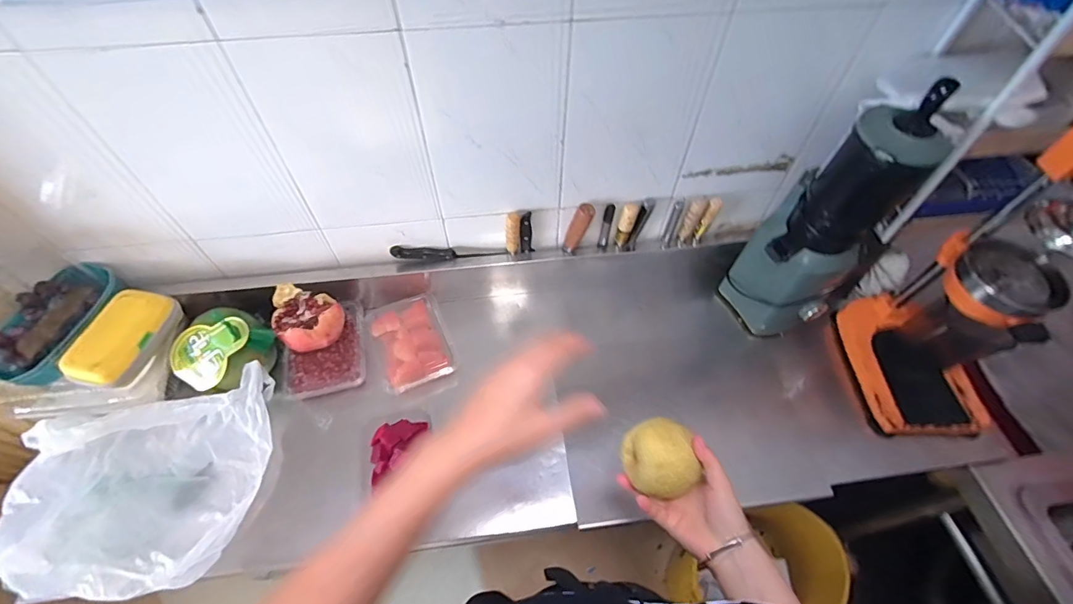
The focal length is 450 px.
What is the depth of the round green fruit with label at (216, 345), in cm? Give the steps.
Endpoints: (169, 352), (278, 351)
True size ≈ 17.4 cm
Size in pixels = √((278 − 169)² + (352 − 351)²) = 109 px
Depth = focal length × true size / size in pixels = 450 × 17.4 / 109 = 71.8 cm
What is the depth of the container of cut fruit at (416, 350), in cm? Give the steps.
Endpoints: (393, 302), (424, 384)
True size ≈ 15.6 cm
Size in pixels = √((424 − 393)² + (384 − 302)²) = 88 px
Depth = focal length × true size / size in pixels = 450 × 15.6 / 88 = 79.8 cm
